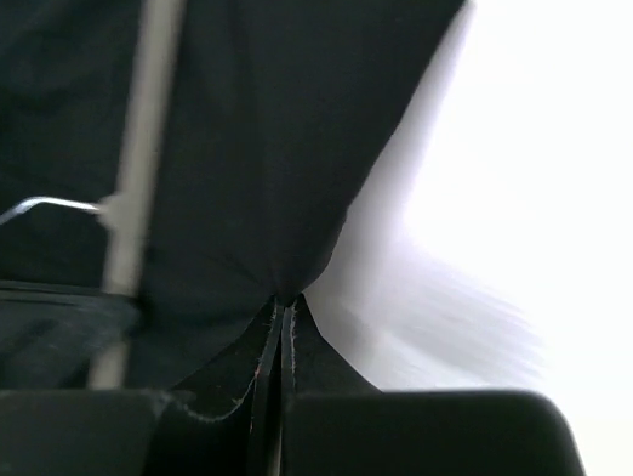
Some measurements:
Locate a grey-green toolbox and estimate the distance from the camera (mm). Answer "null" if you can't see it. null
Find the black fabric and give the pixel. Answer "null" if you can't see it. column 279, row 166
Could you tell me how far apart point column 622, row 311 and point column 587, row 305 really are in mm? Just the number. 10
